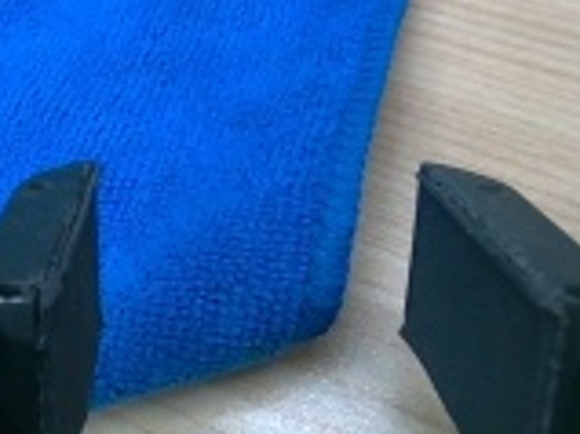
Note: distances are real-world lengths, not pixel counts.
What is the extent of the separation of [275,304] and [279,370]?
0.01 metres

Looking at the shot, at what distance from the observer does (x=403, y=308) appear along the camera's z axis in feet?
0.44

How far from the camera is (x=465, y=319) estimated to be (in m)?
0.09

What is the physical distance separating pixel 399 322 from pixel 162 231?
0.139ft

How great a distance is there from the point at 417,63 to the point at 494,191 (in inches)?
2.67

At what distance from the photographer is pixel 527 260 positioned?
78 millimetres

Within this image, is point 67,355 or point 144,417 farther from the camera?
point 144,417

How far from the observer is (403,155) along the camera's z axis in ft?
0.48

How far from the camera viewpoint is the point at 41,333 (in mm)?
69

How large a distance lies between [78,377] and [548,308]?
0.05 meters

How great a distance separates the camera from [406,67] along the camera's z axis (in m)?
0.16

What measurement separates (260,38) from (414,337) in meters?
0.07

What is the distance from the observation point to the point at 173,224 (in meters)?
0.14

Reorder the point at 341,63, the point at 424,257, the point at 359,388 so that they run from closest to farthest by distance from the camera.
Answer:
the point at 424,257
the point at 359,388
the point at 341,63

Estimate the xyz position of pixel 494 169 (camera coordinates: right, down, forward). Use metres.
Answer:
(0.035, -0.009, 0.145)

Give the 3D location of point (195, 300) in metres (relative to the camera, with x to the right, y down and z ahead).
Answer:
(-0.016, 0.014, 0.129)

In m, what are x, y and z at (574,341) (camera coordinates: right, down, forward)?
(0.024, 0.010, 0.072)

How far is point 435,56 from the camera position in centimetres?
15.8

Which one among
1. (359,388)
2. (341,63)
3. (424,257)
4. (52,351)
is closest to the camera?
(52,351)

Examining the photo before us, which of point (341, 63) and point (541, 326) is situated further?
point (341, 63)

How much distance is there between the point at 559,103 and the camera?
15.0 cm

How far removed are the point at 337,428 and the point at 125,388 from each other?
0.111 feet

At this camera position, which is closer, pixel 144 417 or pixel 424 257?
pixel 424 257
